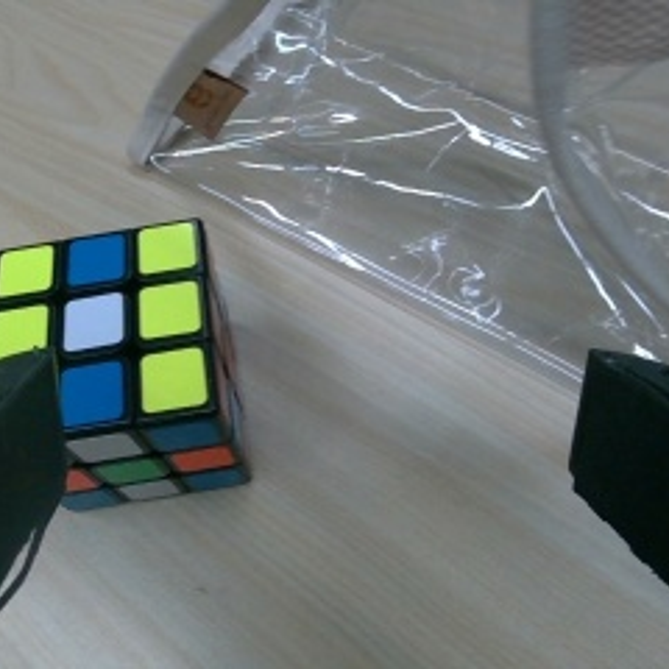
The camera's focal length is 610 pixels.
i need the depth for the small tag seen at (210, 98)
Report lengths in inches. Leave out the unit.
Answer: 9
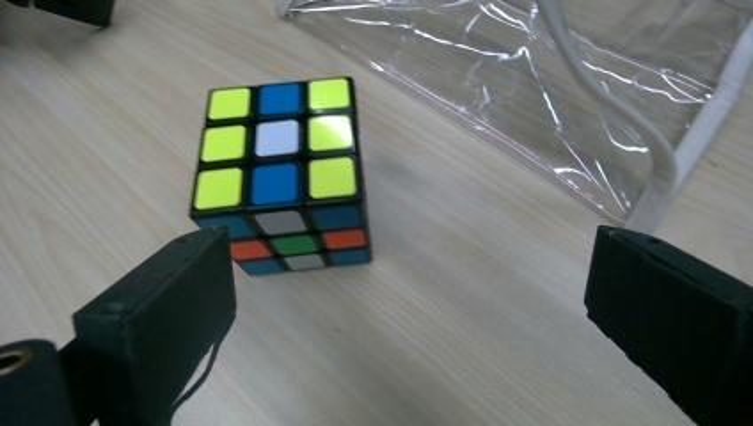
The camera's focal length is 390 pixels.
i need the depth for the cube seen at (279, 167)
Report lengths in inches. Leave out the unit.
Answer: 5
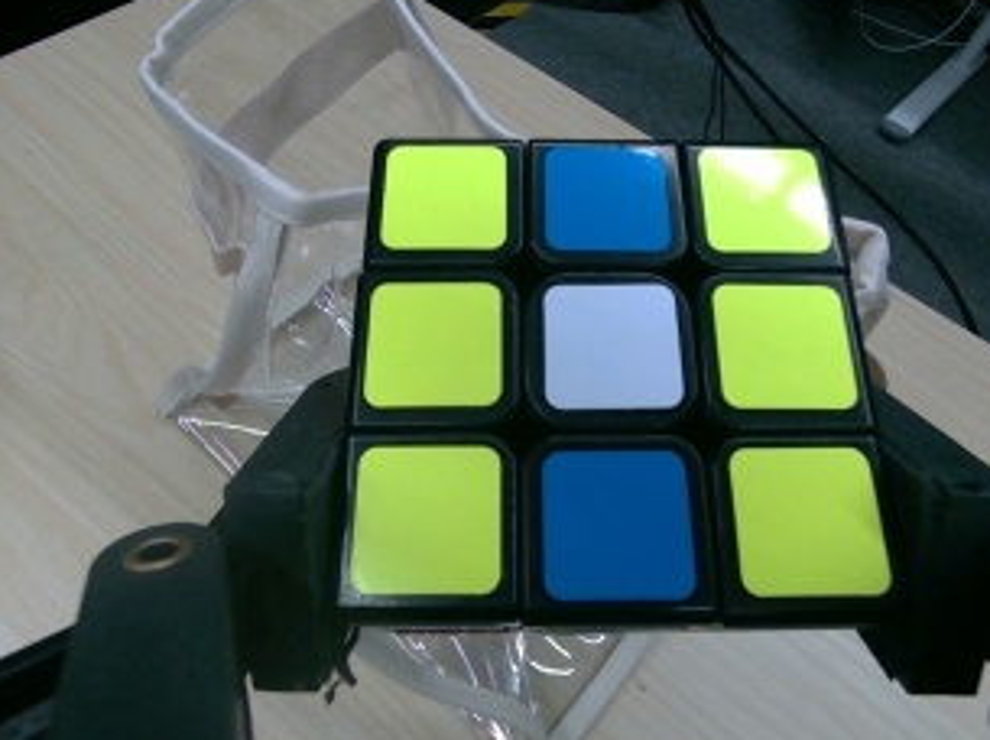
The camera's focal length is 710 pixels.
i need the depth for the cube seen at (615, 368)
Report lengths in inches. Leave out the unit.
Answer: 3
